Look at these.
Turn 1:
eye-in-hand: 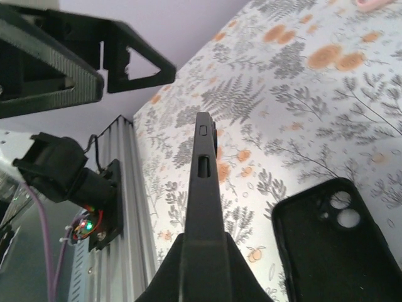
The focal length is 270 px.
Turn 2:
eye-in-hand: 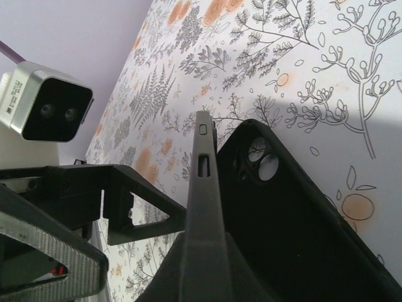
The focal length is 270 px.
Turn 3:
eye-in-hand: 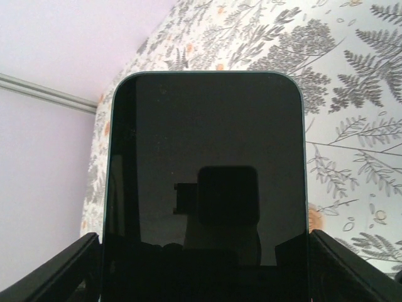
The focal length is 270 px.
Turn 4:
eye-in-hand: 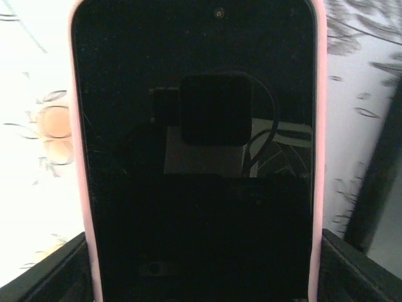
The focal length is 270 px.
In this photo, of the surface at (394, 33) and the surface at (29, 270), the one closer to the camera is the surface at (29, 270).
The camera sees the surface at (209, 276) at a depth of 3.4 in.
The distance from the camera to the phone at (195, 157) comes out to 3.2 in.
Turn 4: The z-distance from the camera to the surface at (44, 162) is 3.6 in.
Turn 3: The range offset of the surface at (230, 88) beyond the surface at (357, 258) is 1.1 in.
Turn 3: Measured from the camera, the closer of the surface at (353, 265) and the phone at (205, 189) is the surface at (353, 265).
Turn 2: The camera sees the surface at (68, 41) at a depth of 23.3 in.
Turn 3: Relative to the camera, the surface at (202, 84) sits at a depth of 4.0 in.
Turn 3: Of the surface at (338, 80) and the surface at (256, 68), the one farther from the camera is the surface at (256, 68).
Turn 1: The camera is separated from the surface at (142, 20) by 24.7 in.
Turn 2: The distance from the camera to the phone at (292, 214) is 5.0 in.
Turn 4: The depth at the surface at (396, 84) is 3.8 in.
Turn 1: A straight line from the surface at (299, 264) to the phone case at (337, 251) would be 1.2 in long.
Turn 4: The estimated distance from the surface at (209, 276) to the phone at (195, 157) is 1.5 in.
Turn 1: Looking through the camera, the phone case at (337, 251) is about 7.9 in away.
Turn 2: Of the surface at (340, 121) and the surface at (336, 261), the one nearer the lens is the surface at (336, 261).
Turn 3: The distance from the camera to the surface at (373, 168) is 7.5 in.
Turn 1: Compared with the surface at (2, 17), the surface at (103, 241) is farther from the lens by 10.3 in.
